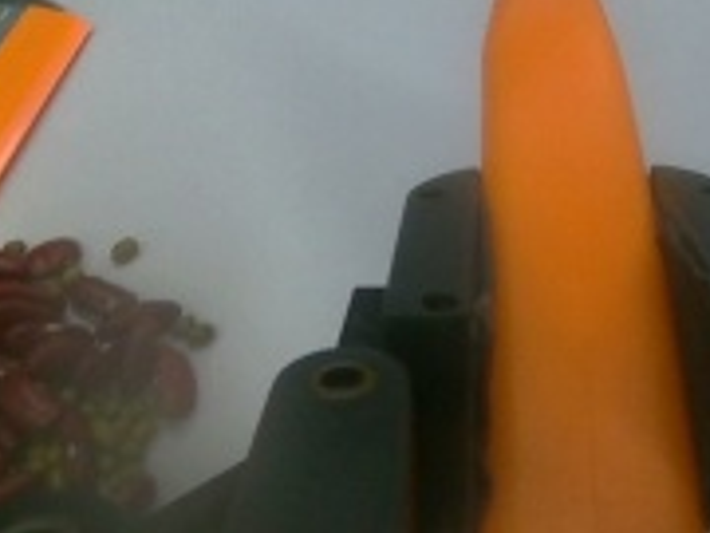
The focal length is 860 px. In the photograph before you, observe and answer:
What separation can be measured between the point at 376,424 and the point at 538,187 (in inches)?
1.71

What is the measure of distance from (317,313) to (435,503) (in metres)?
0.110

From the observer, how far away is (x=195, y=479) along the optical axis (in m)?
0.169

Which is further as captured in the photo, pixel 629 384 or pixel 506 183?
pixel 506 183

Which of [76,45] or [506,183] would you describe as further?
[76,45]

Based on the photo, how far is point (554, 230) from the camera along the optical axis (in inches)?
3.66

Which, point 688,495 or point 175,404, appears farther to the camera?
point 175,404

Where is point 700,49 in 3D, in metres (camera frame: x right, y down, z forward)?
(0.098, -0.062, 0.229)

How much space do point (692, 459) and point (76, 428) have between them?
12.5cm

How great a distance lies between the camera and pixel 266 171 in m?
0.215

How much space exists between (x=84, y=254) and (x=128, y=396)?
0.042 metres

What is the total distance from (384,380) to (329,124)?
0.519 ft

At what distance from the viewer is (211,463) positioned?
171mm

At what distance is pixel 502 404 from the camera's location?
8.3 centimetres

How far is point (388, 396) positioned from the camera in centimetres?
7.0

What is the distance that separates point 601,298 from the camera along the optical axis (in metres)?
0.087

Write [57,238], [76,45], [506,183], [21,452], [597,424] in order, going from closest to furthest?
[597,424]
[506,183]
[21,452]
[57,238]
[76,45]

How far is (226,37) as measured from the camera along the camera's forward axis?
0.248 metres

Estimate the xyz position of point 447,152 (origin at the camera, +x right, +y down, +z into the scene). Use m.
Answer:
(0.024, -0.029, 0.214)

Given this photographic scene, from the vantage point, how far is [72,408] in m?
0.174

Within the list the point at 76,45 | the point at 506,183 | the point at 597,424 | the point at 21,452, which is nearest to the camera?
the point at 597,424

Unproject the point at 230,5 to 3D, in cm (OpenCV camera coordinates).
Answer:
(-3.6, -7.8, 25.7)

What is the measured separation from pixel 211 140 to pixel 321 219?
0.131ft
